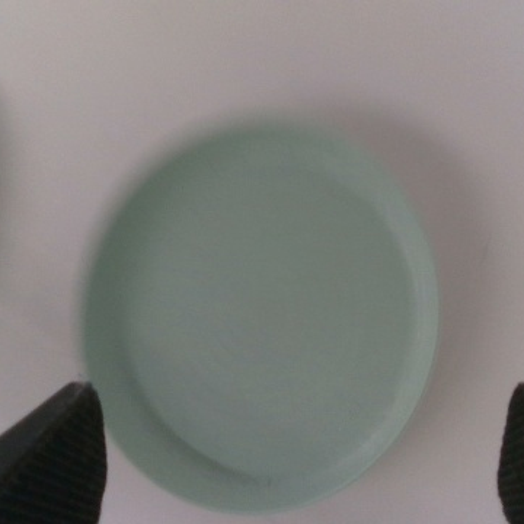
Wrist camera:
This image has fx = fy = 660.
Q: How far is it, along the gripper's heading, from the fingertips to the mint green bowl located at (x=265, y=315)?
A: Still 22.0 cm.
